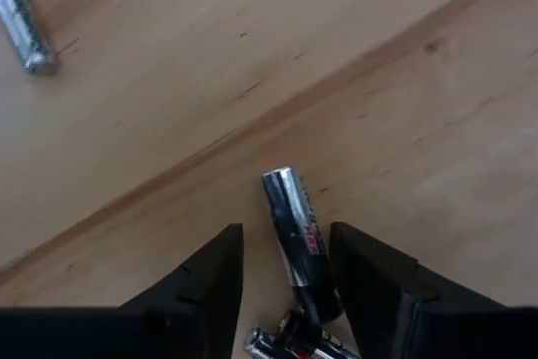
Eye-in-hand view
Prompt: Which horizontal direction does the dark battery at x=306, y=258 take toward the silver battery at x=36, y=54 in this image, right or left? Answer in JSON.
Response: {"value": "left"}

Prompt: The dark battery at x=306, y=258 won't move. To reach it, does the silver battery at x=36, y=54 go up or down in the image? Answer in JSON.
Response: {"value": "down"}

